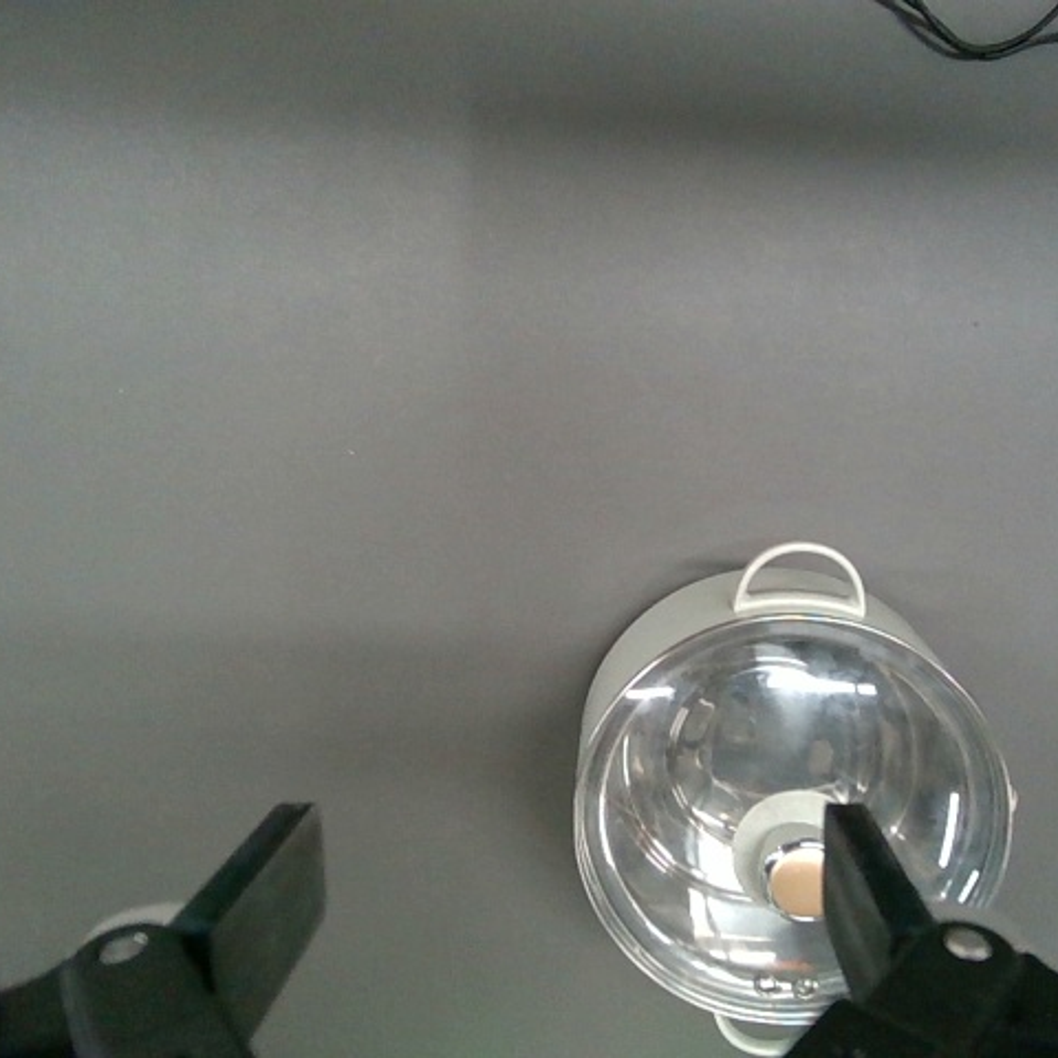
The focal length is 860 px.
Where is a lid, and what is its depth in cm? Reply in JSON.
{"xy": [765, 717], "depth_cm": 58.2}
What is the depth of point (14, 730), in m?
0.616
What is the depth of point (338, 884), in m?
0.627
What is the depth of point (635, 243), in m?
0.554
